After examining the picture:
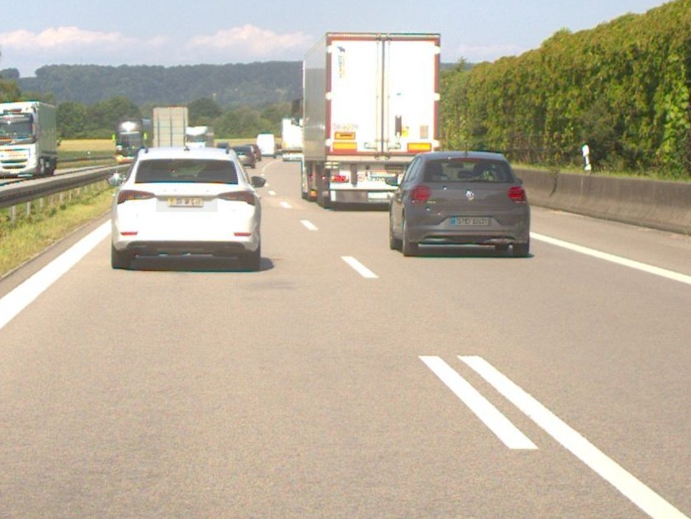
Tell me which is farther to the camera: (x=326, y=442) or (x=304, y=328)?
(x=304, y=328)

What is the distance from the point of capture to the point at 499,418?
598 inches

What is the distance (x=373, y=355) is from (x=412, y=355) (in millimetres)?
274

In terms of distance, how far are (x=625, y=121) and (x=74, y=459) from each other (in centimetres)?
5684

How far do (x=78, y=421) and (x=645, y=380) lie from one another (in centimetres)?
456

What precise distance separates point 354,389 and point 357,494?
493 centimetres

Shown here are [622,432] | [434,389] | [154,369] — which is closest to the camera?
[622,432]

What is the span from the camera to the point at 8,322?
2219cm

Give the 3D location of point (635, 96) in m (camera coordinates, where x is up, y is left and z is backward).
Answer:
(4.05, -7.24, -70.25)

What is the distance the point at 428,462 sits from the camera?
13.2m

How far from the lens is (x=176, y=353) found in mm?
19370

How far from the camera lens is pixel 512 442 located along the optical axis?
13981mm

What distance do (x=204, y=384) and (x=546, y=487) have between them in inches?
206

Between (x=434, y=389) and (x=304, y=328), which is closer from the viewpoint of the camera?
(x=434, y=389)

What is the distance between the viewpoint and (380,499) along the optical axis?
38.8 feet

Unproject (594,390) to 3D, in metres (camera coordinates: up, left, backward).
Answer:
(-0.78, -1.50, -16.93)

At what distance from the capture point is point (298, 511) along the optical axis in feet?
37.2

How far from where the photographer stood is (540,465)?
42.7ft

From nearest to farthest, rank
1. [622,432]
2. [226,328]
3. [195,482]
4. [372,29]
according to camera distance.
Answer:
[195,482] < [622,432] < [226,328] < [372,29]

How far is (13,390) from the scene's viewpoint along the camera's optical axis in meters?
16.4

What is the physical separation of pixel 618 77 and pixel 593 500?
6154cm

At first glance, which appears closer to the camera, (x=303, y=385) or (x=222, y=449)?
(x=222, y=449)

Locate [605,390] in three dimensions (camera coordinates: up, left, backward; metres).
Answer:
(-0.78, -1.57, -17.05)
